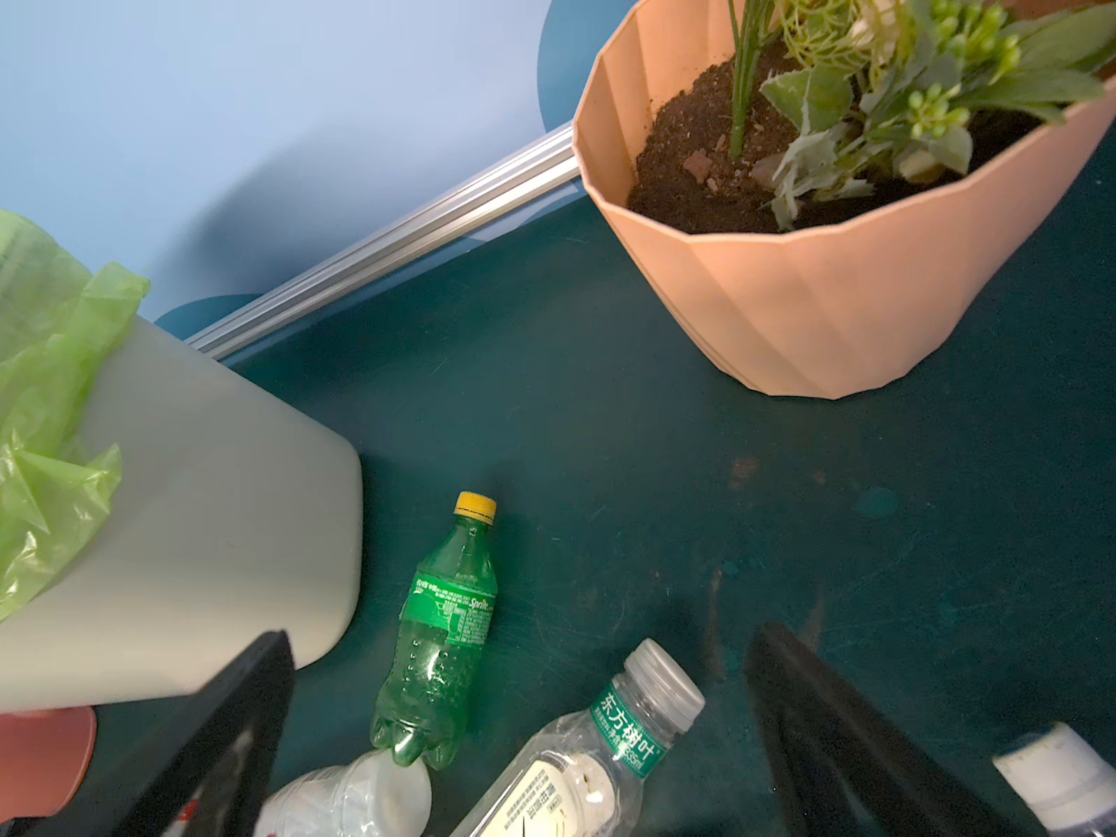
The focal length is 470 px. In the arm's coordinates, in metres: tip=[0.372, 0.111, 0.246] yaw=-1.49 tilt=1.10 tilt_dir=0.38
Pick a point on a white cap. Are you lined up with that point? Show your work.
White cap: pixel (653, 669)
Going straight down, the gripper lands at: (708, 674)
Error right in the picture ≈ -0.021 m
Error up in the picture ≈ 0.002 m
Picture right, in the arm's axes = (cos(yaw), sin(yaw)) = (cos(-1.49), sin(-1.49)) = (0.081, -0.997)
Picture up, in the arm's axes = (-sin(yaw), cos(yaw)) = (0.997, 0.081)
Move = error right × picture right + error up × picture up = -0.021 × (0.081, -0.997) + 0.002 × (0.997, 0.081) = (0.000, 0.021) m
New position = tip + move = (0.372, 0.111) + (0.000, 0.021) = (0.372, 0.132) m
Length of the move = √(0.000² + 0.021²) = 0.021 m
Lined up (within 0.02 m)? 0.021 ≥ 0.02, so no
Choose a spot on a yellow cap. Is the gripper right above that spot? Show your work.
Yellow cap: pixel (477, 507)
Going straight down, the gripper lands at: (708, 674)
Error right in the picture ≈ -0.134 m
Error up in the picture ≈ 0.104 m
Picture right, in the arm's axes = (cos(yaw), sin(yaw)) = (cos(-1.49), sin(-1.49)) = (0.081, -0.997)
Picture up, in the arm's axes = (-sin(yaw), cos(yaw)) = (0.997, 0.081)
Move = error right × picture right + error up × picture up = -0.134 × (0.081, -0.997) + 0.104 × (0.997, 0.081) = (0.093, 0.142) m
New position = tip + move = (0.372, 0.111) + (0.093, 0.142) = (0.465, 0.253) m
Length of the move = √(0.093² + 0.142²) = 0.170 m
Lined up (within 0.02 m)? 0.170 ≥ 0.02, so no
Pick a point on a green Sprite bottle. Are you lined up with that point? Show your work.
Green Sprite bottle: pixel (449, 602)
Going straight down, the gripper lands at: (708, 674)
Error right in the picture ≈ -0.148 m
Error up in the picture ≈ 0.042 m
Picture right, in the arm's axes = (cos(yaw), sin(yaw)) = (cos(-1.49), sin(-1.49)) = (0.081, -0.997)
Picture up, in the arm's axes = (-sin(yaw), cos(yaw)) = (0.997, 0.081)
Move = error right × picture right + error up × picture up = -0.148 × (0.081, -0.997) + 0.042 × (0.997, 0.081) = (0.030, 0.151) m
New position = tip + move = (0.372, 0.111) + (0.030, 0.151) = (0.402, 0.262) m
Length of the move = √(0.030² + 0.151²) = 0.154 m
Lined up (within 0.02 m)? 0.154 ≥ 0.02, so no
